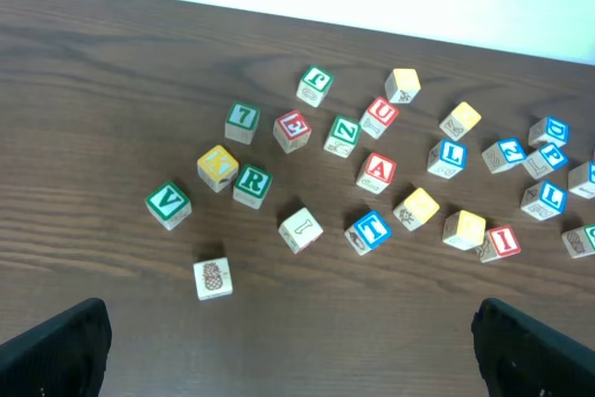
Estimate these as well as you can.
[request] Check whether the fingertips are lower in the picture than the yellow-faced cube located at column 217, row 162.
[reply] yes
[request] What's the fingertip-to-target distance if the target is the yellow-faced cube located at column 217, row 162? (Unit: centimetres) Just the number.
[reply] 29.4
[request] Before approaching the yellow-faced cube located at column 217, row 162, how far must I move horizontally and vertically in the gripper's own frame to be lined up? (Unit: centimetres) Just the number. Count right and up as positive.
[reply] (-6.9, -7.1)
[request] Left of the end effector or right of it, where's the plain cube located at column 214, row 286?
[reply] left
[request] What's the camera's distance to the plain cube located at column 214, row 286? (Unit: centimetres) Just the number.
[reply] 33.0
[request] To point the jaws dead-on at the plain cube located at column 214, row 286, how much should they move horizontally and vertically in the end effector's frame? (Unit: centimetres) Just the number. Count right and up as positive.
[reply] (-6.4, -15.0)
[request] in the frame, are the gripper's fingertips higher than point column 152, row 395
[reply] yes
